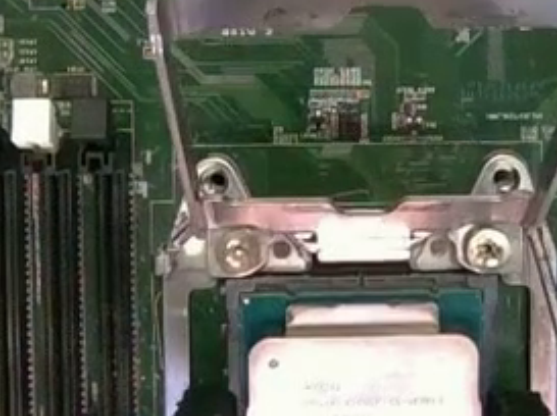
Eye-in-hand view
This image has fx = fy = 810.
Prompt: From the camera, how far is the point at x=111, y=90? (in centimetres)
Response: approximately 15.5 cm

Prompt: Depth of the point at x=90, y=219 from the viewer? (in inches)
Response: approximately 6.2 in

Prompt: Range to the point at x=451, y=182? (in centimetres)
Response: approximately 15.6 cm

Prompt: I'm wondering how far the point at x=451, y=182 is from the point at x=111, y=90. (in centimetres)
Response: approximately 6.8 cm

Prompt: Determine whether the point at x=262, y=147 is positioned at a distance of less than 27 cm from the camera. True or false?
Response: true

